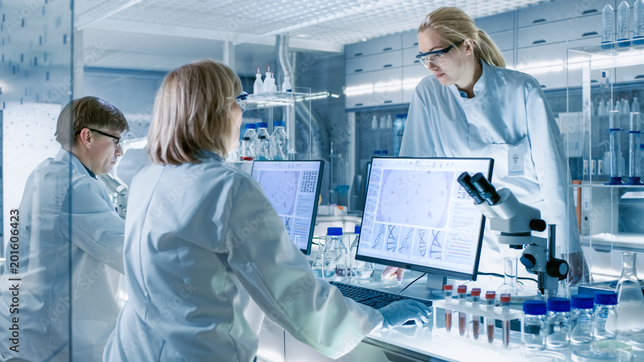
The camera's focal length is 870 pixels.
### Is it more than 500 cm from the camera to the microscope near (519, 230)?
no

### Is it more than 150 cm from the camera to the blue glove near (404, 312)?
yes

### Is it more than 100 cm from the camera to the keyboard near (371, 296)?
yes

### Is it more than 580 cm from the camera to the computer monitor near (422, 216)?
no

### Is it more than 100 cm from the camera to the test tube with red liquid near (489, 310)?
yes

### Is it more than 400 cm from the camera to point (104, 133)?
no

